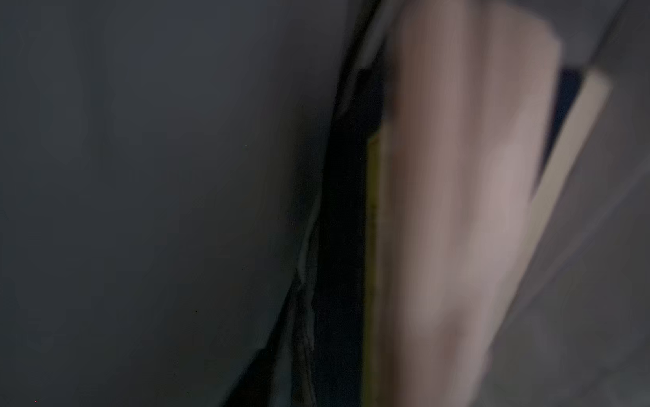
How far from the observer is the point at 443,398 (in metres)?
0.07

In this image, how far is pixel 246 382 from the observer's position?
0.319 ft

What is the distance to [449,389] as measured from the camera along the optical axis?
6.8 centimetres

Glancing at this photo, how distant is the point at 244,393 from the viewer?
93mm
